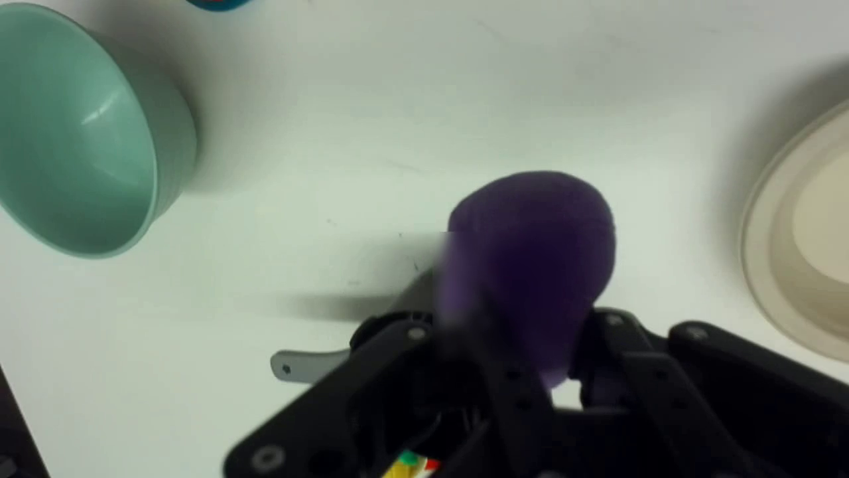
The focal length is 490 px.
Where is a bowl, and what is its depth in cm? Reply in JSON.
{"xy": [98, 138], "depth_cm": 38.8}
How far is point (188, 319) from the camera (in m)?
0.472
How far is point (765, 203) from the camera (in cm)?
25.4
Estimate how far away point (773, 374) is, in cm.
10.3
